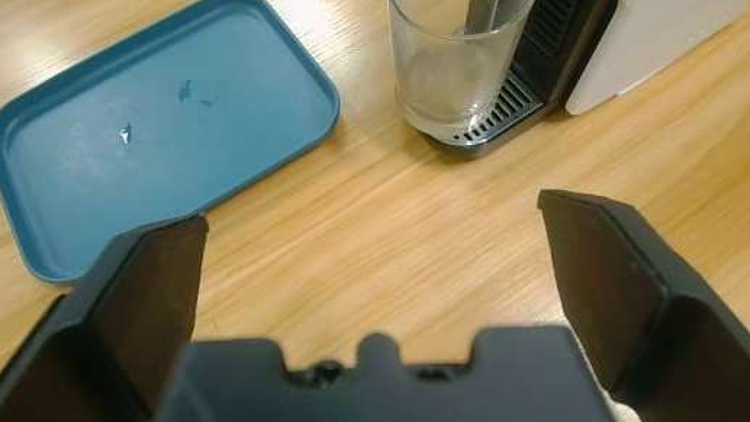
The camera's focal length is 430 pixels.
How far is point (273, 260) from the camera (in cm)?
27.9
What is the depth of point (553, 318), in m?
0.256
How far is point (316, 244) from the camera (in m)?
0.281
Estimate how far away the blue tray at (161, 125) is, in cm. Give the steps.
Real span ≈ 23.9 cm
Opposite edges: (6, 210), (303, 48)
Span in the image = √((303 - 6)² + (210 - 48)²) = 338 px
Depth = focal length × real span / span in the image = 430 × 23.9 / 338 = 30.4 cm
